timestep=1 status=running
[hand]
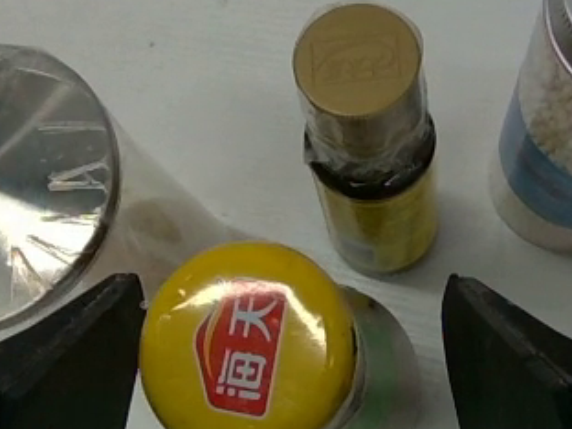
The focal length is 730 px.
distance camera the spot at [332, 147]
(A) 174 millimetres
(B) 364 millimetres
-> (A) 174 millimetres
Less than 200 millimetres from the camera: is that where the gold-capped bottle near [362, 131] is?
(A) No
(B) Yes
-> (B) Yes
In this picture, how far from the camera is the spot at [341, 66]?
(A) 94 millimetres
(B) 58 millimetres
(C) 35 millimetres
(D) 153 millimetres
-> (D) 153 millimetres
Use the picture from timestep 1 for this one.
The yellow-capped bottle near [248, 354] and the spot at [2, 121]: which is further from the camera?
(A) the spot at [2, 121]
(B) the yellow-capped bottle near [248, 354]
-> (A) the spot at [2, 121]
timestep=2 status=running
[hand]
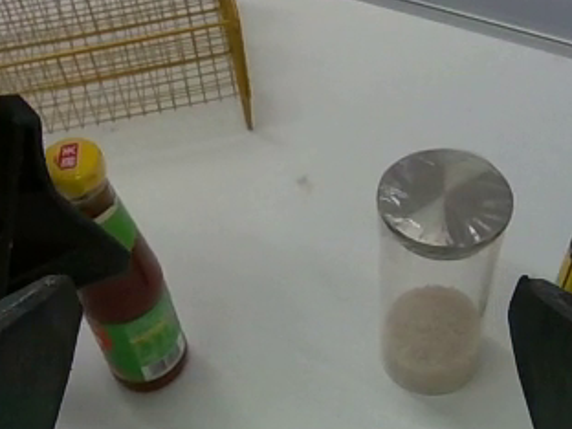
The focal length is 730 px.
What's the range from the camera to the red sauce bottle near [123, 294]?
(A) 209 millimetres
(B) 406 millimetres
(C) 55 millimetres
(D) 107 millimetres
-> (B) 406 millimetres
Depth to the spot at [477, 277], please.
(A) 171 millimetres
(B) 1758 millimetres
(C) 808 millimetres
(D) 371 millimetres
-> (D) 371 millimetres
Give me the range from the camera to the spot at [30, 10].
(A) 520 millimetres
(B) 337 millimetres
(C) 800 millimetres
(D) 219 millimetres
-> (C) 800 millimetres
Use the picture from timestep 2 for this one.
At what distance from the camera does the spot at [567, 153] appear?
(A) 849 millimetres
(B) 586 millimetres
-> (B) 586 millimetres
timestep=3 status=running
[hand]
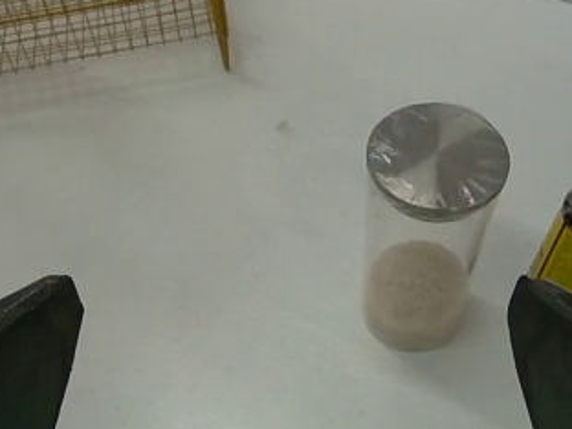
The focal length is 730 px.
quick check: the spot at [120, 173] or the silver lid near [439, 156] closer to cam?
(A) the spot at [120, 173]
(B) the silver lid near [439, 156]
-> (B) the silver lid near [439, 156]
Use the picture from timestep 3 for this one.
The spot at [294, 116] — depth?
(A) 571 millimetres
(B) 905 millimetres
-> (A) 571 millimetres
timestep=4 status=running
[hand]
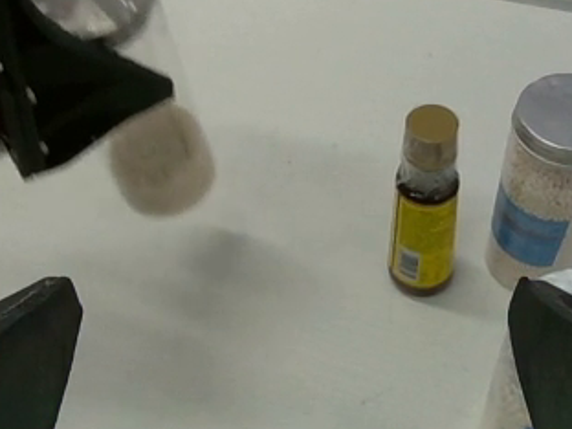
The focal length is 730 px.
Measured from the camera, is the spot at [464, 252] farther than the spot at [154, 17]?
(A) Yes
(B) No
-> (A) Yes
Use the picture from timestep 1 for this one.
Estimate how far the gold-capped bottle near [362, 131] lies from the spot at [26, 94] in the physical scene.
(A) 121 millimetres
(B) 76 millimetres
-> (B) 76 millimetres
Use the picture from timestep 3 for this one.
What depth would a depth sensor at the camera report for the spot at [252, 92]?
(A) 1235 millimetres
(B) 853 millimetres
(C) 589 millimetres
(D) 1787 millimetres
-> (C) 589 millimetres
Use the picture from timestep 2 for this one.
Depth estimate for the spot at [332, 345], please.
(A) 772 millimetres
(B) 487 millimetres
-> (B) 487 millimetres
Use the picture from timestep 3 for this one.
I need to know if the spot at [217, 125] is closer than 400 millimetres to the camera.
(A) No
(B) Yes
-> (A) No
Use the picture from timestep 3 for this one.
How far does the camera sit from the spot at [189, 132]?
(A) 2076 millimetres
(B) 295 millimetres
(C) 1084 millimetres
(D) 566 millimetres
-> (D) 566 millimetres
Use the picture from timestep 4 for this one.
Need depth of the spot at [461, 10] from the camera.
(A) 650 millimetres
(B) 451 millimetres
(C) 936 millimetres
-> (A) 650 millimetres
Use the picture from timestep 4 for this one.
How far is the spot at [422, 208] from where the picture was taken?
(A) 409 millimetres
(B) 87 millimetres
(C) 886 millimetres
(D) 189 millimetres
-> (A) 409 millimetres
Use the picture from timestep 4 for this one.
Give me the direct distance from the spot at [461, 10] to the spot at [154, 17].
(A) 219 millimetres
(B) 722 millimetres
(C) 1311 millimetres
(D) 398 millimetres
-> (D) 398 millimetres
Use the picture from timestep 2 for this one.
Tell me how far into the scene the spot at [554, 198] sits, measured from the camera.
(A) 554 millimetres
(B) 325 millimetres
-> (A) 554 millimetres
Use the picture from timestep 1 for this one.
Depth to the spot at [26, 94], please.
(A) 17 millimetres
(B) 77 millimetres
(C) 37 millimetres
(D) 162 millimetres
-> (D) 162 millimetres
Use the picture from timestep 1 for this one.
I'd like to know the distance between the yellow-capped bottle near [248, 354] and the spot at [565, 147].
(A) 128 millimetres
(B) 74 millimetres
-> (A) 128 millimetres
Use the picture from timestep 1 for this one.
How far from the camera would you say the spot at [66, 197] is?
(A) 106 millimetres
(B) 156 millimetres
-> (B) 156 millimetres
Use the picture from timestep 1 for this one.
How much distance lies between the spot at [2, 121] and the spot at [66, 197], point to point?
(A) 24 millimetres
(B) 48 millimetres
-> (A) 24 millimetres
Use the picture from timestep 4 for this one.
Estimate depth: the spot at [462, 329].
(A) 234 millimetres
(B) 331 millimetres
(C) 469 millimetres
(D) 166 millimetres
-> (C) 469 millimetres
